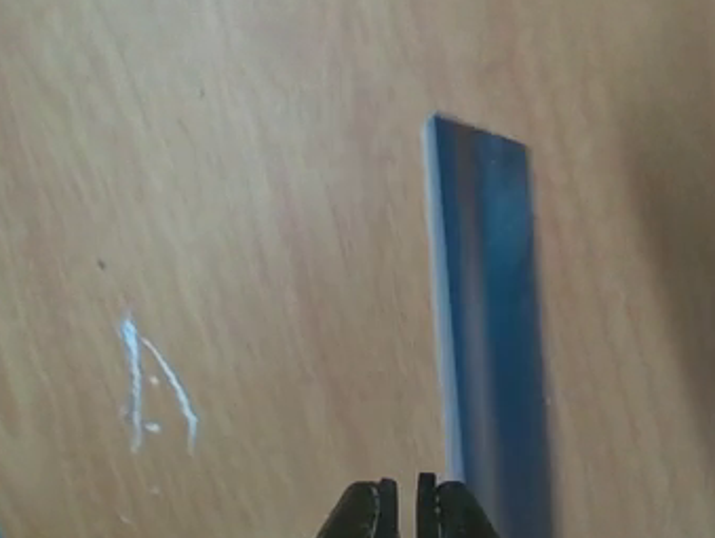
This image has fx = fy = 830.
more remote of point x=675, y=159 and point x=121, y=469	point x=121, y=469
deeper object, point x=197, y=342 vs point x=705, y=391	point x=197, y=342
point x=197, y=342 ↔ point x=690, y=467 distance (mm)	141
point x=410, y=425 camera distance (mm)	235
point x=414, y=406 / point x=410, y=425 distance (mm)	6
point x=690, y=467 observed depth (mm)	215
lens-to-point x=414, y=406 distance (mm)	232
